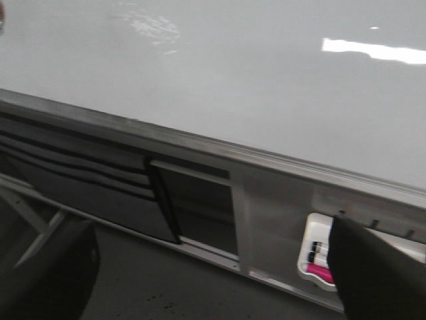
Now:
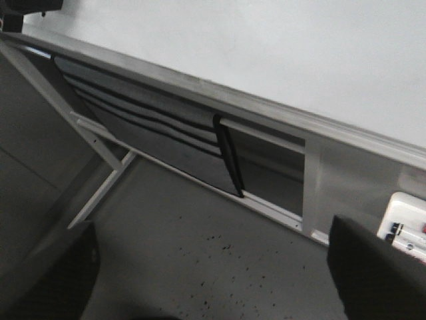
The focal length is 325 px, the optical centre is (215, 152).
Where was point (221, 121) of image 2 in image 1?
[151, 162]
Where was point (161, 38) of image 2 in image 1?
[87, 83]
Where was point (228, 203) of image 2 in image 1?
[168, 257]
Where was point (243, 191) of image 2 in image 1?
[180, 236]
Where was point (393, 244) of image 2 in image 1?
[315, 261]
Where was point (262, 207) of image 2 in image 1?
[200, 251]
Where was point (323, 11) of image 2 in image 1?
[228, 56]
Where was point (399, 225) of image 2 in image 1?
[317, 243]
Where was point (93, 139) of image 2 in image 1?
[16, 199]
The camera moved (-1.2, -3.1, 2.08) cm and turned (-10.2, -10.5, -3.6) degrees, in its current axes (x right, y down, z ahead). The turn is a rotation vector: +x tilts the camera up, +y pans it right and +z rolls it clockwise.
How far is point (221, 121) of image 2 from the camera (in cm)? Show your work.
Same point in image 1: (151, 162)
Lens distortion: small
With the camera's turn undone = (151, 162) rotated by (10.2, 10.5, 3.6) degrees = (212, 102)
Disparity in y = 102 - 121 = -19 px
Pixels from centre = 102 - 152 = -50 px
Depth = (focal length * move down - pixels from centre * move ahead) / disparity = (325 * (-3.1) - (-50) * 2.08) / (-19) = (-1007.5 - (-104)) / (-19) = -903.5 / (-19) = 47.6 cm
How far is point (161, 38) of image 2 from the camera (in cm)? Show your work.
Same point in image 1: (87, 83)
Lens distortion: small
With the camera's turn undone = (87, 83) rotated by (10.2, 10.5, 3.6) degrees = (153, 19)
Disparity in y = 19 - 38 = -19 px
Pixels from centre = 19 - 152 = -133 px
Depth = (focal length * move down - pixels from centre * move ahead) / disparity = (325 * (-3.1) - (-133) * 2.08) / (-19) = (-1007.5 - (-276.64)) / (-19) = -730.86 / (-19) = 38.5 cm
